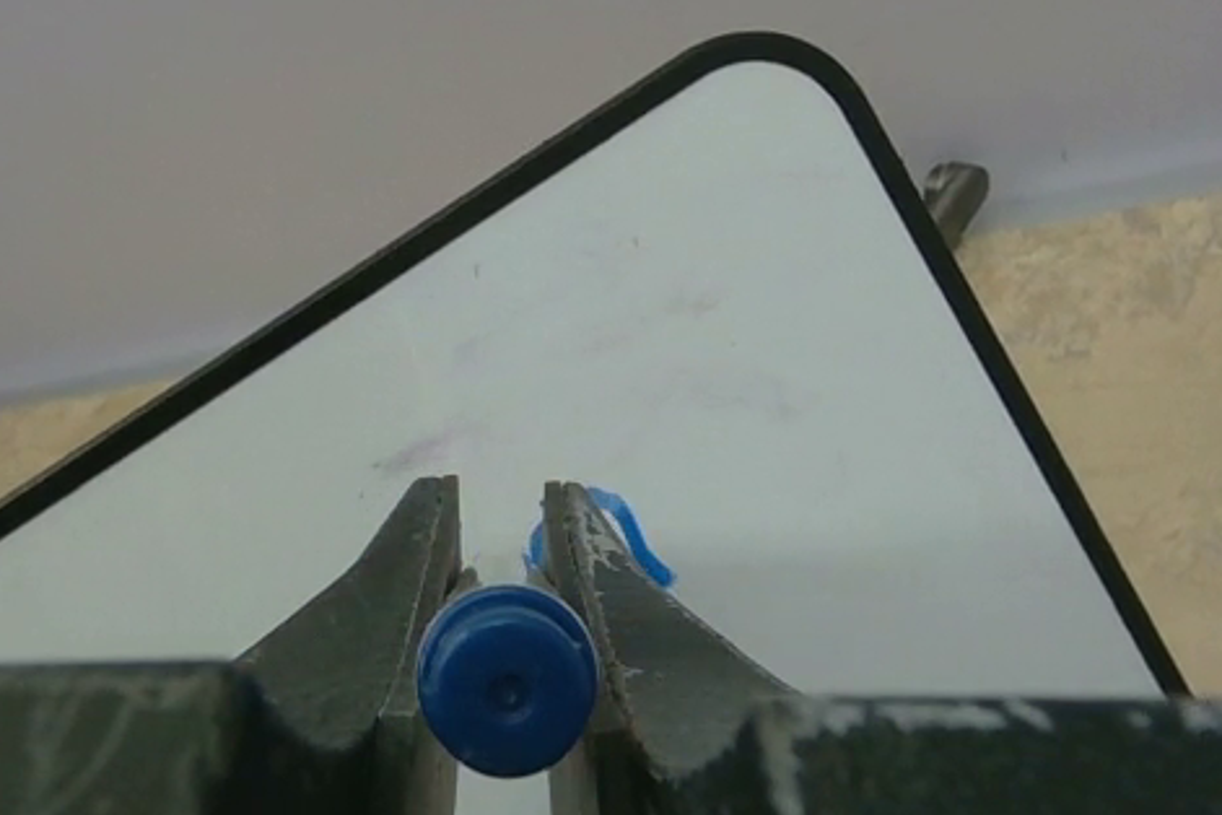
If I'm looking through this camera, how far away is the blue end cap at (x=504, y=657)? around 8.4 cm
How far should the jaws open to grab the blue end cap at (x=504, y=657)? around 1.3 cm
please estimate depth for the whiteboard around 21.6 cm
